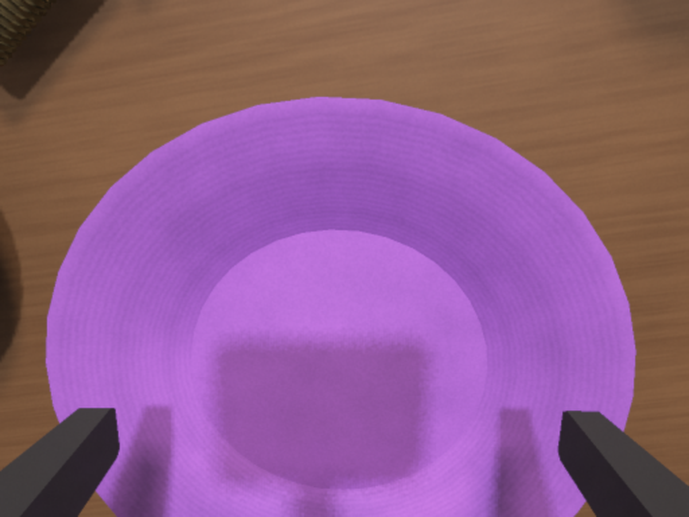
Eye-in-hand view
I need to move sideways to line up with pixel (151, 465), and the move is 5.5 cm to the left.
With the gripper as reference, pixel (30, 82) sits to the left.
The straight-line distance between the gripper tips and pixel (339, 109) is 6.8 cm.
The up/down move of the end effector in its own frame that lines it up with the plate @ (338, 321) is 1.0 cm up.
